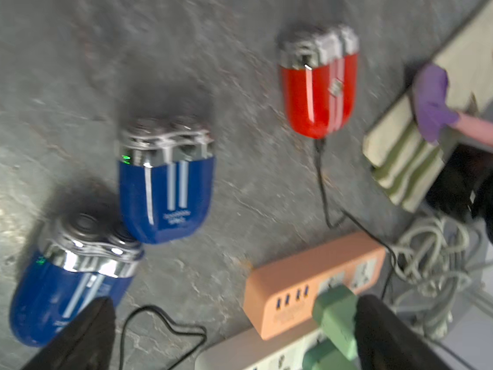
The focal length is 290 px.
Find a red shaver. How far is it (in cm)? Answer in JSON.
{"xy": [319, 57], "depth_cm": 18.4}
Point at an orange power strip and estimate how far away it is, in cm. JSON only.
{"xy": [284, 286], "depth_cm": 25.3}
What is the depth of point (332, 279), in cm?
28.1
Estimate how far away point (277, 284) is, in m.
0.25
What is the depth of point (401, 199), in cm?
34.2
